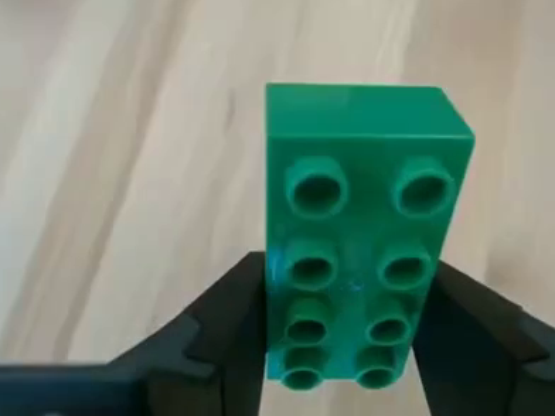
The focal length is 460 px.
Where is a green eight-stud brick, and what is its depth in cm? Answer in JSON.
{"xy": [368, 143], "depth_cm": 6.6}
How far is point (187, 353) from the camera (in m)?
0.06
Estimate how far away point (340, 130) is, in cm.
6.6
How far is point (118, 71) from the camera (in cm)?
19.1
